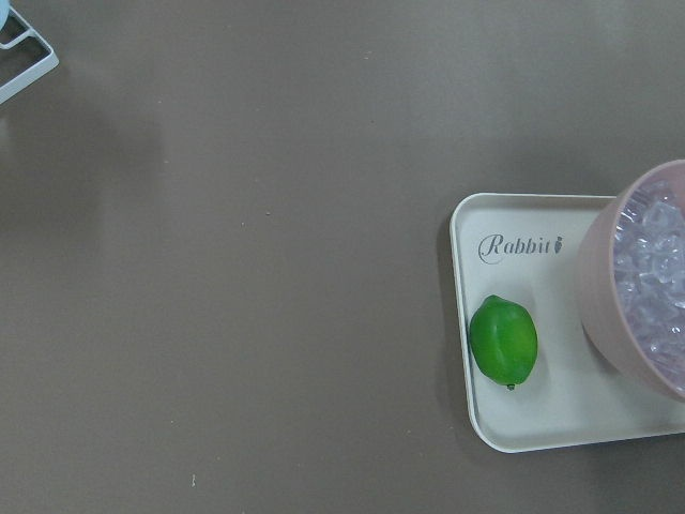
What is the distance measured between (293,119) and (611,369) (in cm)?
36.0

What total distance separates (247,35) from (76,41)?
0.139m

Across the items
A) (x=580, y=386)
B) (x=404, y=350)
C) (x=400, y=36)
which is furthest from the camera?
(x=400, y=36)

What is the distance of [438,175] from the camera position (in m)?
0.452

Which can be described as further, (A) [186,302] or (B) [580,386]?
(B) [580,386]

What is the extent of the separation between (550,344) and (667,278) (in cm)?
10.5

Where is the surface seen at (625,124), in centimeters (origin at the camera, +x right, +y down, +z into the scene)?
(29.3, -14.0, 51.4)

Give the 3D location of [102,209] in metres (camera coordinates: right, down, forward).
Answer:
(-0.184, -0.039, 0.380)

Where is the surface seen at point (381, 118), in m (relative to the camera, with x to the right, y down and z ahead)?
(0.035, -0.128, 0.452)

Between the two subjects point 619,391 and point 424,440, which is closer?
point 424,440

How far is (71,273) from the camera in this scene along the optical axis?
36.5 centimetres

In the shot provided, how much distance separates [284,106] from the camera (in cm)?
43.2

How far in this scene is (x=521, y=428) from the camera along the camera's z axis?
1.363ft

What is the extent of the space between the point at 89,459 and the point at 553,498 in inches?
14.19

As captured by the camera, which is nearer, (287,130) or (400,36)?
(287,130)

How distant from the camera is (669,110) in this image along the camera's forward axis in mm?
532

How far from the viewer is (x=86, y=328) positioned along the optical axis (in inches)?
14.17

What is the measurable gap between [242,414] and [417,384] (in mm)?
141

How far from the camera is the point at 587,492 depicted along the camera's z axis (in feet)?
1.371

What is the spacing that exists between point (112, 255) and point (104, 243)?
11mm

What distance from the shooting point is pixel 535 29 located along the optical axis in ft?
1.688

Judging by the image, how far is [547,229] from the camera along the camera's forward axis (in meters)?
0.464

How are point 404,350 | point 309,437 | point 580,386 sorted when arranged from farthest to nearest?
1. point 580,386
2. point 404,350
3. point 309,437
